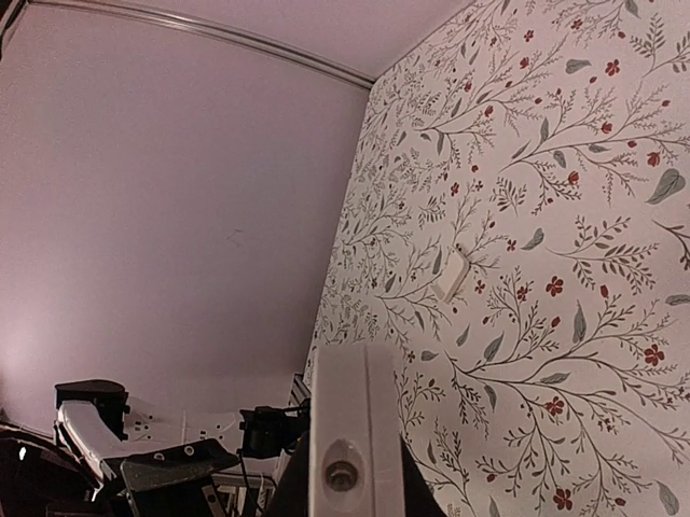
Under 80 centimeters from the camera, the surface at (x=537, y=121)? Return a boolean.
True
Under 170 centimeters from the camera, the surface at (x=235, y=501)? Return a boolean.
True
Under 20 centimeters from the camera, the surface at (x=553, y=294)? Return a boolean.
False
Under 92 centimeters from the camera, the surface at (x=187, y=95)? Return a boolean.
True
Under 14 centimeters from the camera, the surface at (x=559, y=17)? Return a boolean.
False
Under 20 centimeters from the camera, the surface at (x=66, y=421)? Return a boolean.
False
